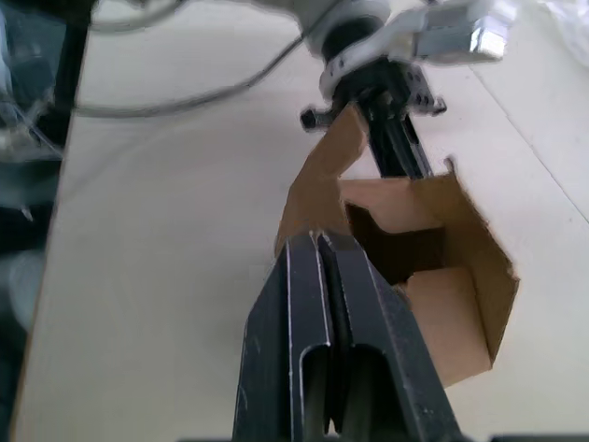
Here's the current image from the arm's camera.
depth from camera for the spot at [327, 192]
No need to be exact.
=> Roughly 13 centimeters.
Is the spot at [474, 278] nearer the camera than the spot at [332, 257], or is it the reverse?
=> That would be the spot at [332, 257].
the depth at the spot at [326, 89]? No need to be exact.
=> Close to 23 centimeters.
